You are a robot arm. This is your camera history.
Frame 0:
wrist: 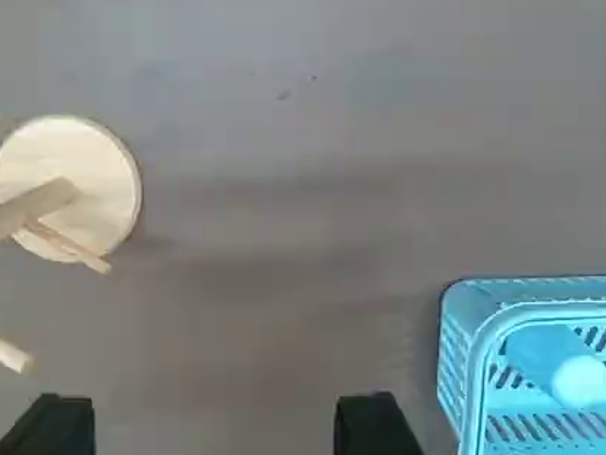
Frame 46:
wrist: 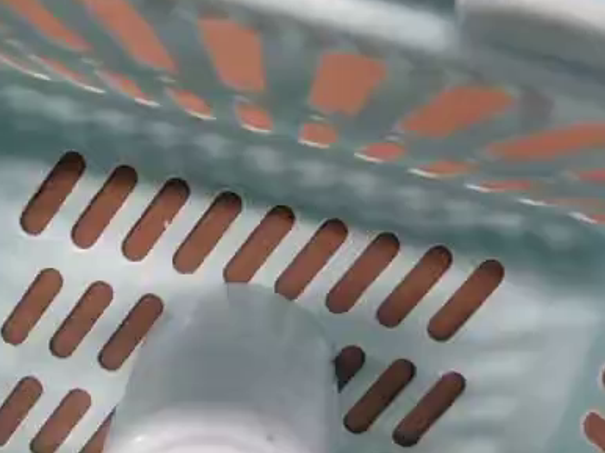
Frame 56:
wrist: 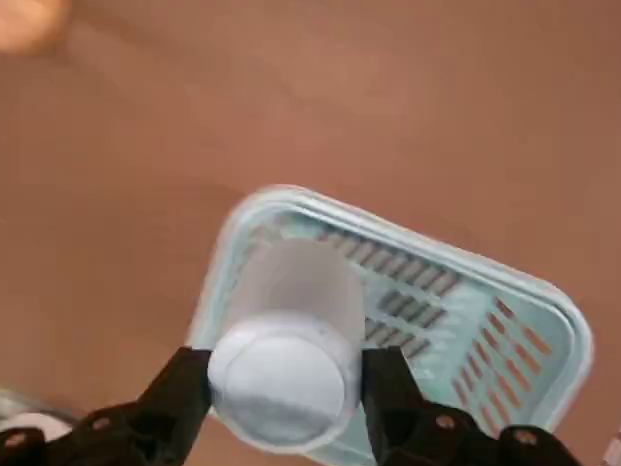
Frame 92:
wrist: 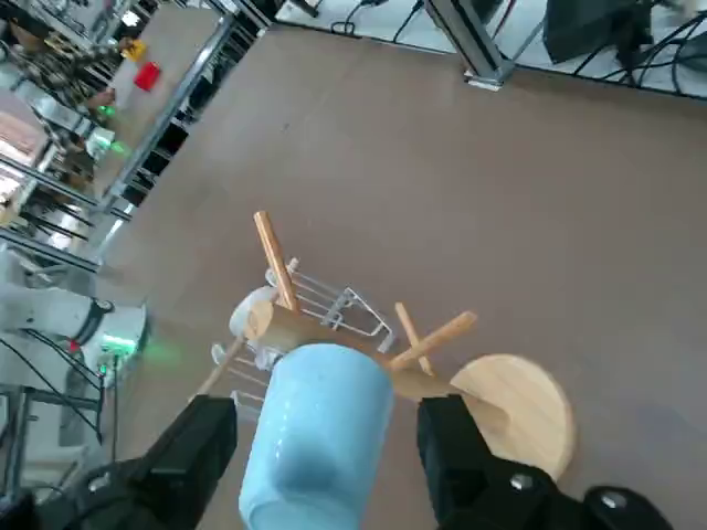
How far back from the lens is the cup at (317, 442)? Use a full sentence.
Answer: In this image, the depth of the cup at (317, 442) is roughly 19.5 centimetres.
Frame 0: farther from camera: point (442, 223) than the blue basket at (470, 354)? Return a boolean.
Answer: true
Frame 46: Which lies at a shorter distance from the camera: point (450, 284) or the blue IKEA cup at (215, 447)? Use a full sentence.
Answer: Between the blue IKEA cup at (215, 447) and point (450, 284), the nearer to the camera turns out to be the blue IKEA cup at (215, 447).
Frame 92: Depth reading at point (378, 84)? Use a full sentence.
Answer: Point (378, 84) is at a depth of 92.7 centimetres.
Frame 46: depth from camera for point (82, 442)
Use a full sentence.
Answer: From where the picture was taken, point (82, 442) is about 21.3 centimetres away.
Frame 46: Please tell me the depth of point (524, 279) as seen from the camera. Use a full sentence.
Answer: The distance between the lens and point (524, 279) is 21.0 centimetres.
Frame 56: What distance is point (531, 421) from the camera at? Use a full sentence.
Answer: Point (531, 421) is at a depth of 29.1 centimetres.
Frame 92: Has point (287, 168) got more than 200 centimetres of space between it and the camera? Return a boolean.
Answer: false
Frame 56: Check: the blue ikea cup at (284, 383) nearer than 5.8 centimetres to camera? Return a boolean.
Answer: false
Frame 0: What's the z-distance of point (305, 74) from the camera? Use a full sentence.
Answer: The range from the camera to point (305, 74) is 56.6 centimetres.
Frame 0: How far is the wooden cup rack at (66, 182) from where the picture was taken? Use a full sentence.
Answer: The distance from the camera to the wooden cup rack at (66, 182) comes out to 54.7 centimetres.
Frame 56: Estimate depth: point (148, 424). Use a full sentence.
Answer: The depth at point (148, 424) is 9.8 centimetres.
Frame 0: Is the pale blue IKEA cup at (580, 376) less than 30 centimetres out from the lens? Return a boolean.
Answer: false
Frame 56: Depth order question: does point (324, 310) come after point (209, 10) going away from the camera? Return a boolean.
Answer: false
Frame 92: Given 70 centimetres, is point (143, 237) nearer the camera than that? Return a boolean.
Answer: false
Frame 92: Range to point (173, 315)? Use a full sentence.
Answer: Point (173, 315) has a depth from the camera of 111.7 centimetres.
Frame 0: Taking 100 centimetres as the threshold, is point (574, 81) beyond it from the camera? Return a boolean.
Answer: false
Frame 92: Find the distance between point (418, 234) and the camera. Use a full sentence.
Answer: Seen from the camera, point (418, 234) lies at a depth of 67.0 centimetres.
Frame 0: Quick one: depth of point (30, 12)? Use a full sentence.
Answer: The distance from the camera to point (30, 12) comes out to 52.4 centimetres.
